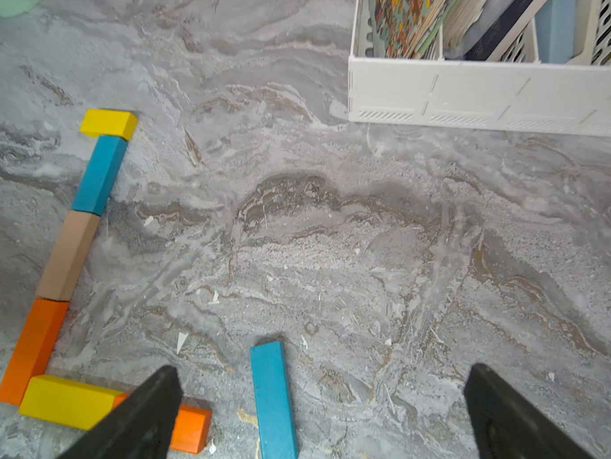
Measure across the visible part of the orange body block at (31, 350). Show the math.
Physical size ≈ 3.5 cm
Opposite edges: (16, 345), (49, 358)
Size in the image = √((49 - 16)² + (358 - 345)²) = 35 px
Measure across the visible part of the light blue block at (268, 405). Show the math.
Physical size ≈ 3.0 cm
Opposite edges: (256, 407), (289, 402)
Size in the image = √((289 - 256)² + (407 - 402)²) = 33 px
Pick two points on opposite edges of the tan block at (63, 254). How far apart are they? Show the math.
Physical size ≈ 3.7 cm
Opposite edges: (52, 250), (84, 262)
Size in the image = √((84 - 52)² + (262 - 250)²) = 34 px
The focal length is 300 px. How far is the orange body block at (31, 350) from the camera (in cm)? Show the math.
Distance from the camera = focal length · physical size / size in the image = 300 · 3.5 / 35 = 30.0 cm
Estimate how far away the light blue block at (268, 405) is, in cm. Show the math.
Distance from the camera = focal length · physical size / size in the image = 300 · 3.0 / 33 = 27.3 cm
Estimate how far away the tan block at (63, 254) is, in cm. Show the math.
Distance from the camera = focal length · physical size / size in the image = 300 · 3.7 / 34 = 32.6 cm
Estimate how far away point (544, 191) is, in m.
0.319
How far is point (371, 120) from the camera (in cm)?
35.4
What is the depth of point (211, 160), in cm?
36.4
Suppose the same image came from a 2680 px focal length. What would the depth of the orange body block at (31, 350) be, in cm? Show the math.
Distance from the camera = focal length · physical size / size in the image = 2680 · 3.5 / 35 = 268.0 cm
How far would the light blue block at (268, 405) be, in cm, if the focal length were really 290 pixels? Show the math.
Distance from the camera = focal length · physical size / size in the image = 290 · 3.0 / 33 = 26.4 cm
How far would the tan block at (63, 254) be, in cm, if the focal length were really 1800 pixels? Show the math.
Distance from the camera = focal length · physical size / size in the image = 1800 · 3.7 / 34 = 195.9 cm
